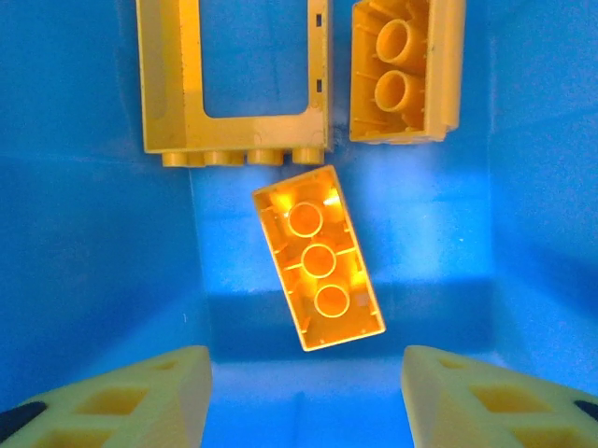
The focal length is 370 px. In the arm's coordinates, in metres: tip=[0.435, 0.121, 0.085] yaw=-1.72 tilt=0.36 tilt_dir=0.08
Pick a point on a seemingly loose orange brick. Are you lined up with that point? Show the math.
Seemingly loose orange brick: at (318, 271)
Where the gripper would land: (315, 306)
Error right in the picture ≈ 0.001 m
Error up in the picture ≈ 0.012 m
Picture right, in the arm's axes = (cos(yaw), sin(yaw)) = (cos(-1.72), sin(-1.72)) = (-0.149, -0.989)
Picture up, in the arm's axes = (-sin(yaw), cos(yaw)) = (0.989, -0.149)
Move = error right * picture right + error up * picture up = 0.001 * (-0.149, -0.989) + 0.012 * (0.989, -0.149) = (0.012, -0.003) m
New position = tip + move = (0.435, 0.121) + (0.012, -0.003) = (0.447, 0.118) m
Length of the move = sqrt(0.012^2 + (-0.003)^2) = 0.012 m
Lined up (within 0.02 m)? 0.012 < 0.02, so yes
